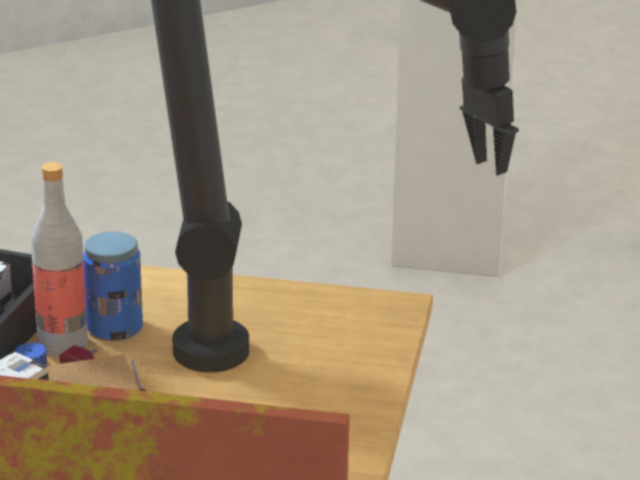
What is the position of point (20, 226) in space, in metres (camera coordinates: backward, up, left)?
(-4.708, 0.036, 0.795)

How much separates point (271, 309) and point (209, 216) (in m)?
0.315

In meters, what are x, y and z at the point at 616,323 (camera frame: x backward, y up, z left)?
(-4.293, -0.202, -0.718)

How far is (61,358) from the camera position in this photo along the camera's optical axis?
8.727 feet

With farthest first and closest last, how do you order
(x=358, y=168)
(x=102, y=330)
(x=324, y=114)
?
(x=324, y=114) > (x=358, y=168) > (x=102, y=330)

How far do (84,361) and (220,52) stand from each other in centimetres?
332.7

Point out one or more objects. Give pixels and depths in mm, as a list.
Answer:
- bottle [58,270]: 2625 mm

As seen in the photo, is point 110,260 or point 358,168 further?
point 358,168

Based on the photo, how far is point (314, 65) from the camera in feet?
18.845

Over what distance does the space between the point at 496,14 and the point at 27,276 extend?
0.914m

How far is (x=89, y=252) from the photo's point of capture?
267.7 centimetres

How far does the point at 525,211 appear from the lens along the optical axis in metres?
4.825

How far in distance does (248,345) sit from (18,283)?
1.372 feet

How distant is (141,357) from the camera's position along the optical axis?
269.4 cm

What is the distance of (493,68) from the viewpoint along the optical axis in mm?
2432

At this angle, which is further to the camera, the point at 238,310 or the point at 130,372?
the point at 238,310

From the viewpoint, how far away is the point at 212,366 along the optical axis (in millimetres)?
2648

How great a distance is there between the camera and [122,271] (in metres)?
2.679
